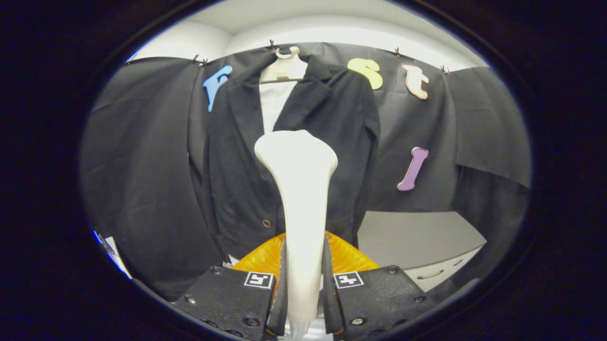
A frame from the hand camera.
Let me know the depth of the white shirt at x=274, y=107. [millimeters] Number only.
286

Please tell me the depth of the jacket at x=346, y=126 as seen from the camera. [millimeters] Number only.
275

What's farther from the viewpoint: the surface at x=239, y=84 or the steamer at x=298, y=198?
surface at x=239, y=84

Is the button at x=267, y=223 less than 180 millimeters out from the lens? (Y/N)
N

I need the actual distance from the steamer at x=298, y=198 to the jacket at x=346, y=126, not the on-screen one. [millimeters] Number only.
212

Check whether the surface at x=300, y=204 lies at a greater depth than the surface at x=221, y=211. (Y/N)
N

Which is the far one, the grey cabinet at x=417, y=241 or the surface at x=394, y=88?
surface at x=394, y=88

